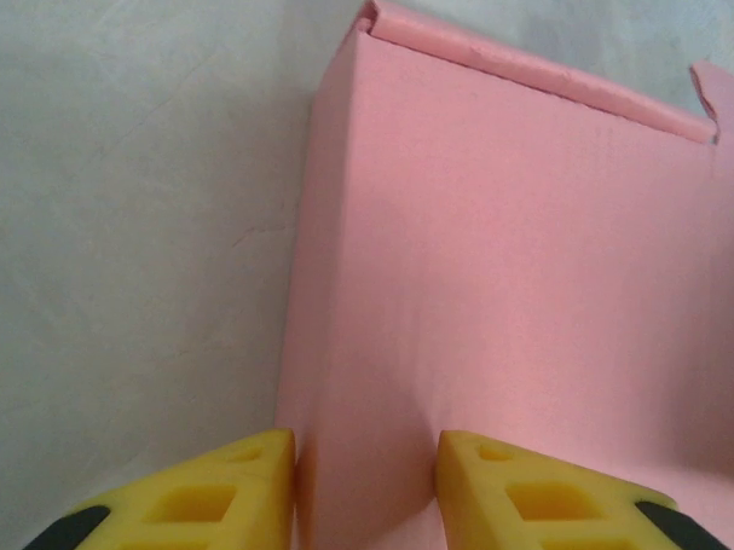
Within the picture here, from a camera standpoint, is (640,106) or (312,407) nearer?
(312,407)

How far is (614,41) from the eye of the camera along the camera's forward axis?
0.250 m

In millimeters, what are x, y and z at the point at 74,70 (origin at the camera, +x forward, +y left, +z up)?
(92, 57, 40)

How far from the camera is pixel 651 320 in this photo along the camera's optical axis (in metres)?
0.121

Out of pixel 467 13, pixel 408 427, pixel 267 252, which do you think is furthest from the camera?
pixel 467 13

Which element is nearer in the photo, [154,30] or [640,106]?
[154,30]

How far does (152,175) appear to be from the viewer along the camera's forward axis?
0.101m

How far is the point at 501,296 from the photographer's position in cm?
10.1

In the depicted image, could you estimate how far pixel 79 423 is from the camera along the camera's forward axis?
3.58 inches

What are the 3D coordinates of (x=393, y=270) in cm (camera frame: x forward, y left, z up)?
(9.1, -0.5, 0.1)

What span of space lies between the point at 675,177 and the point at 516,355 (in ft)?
0.246

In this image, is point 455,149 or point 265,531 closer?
point 265,531

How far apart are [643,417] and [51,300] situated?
135 millimetres

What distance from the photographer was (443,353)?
93 mm

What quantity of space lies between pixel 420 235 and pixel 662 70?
286 mm

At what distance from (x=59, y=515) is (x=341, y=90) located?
0.100 meters

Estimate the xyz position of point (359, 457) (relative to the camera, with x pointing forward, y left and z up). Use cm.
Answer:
(8.3, 0.1, -3.2)

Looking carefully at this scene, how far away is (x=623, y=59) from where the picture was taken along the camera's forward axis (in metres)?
0.256

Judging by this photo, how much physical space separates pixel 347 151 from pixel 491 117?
0.119ft

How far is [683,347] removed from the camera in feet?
0.417

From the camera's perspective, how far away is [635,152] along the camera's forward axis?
0.124 m

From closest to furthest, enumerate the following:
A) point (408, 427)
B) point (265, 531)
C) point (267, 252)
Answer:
point (265, 531)
point (408, 427)
point (267, 252)
